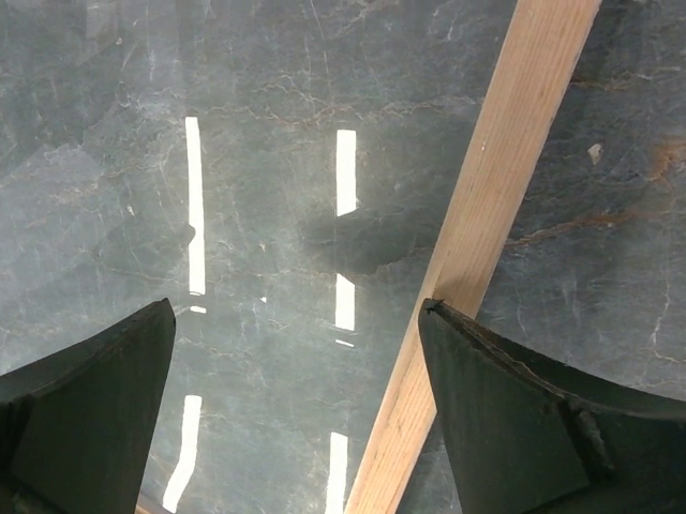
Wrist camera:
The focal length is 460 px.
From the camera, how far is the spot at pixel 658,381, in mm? Approx. 159 millimetres.
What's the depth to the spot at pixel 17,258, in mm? Approx. 253 millimetres.
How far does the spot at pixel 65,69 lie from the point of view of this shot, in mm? Approx. 205 millimetres.
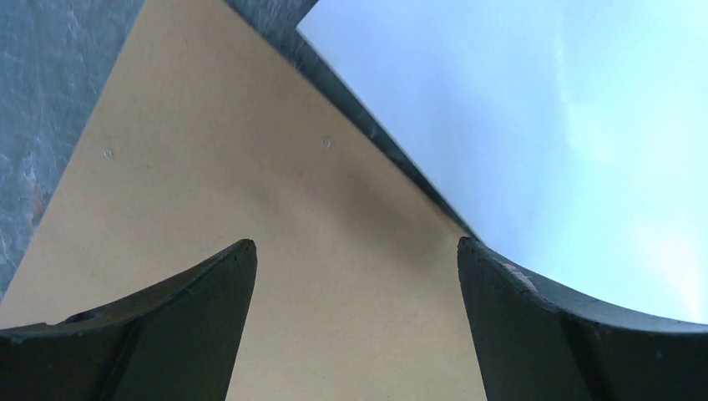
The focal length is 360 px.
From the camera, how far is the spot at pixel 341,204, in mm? Approx. 166 millimetres.
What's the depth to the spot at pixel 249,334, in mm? Approx. 216 millimetres.
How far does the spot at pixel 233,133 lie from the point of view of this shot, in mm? Approx. 159 millimetres.
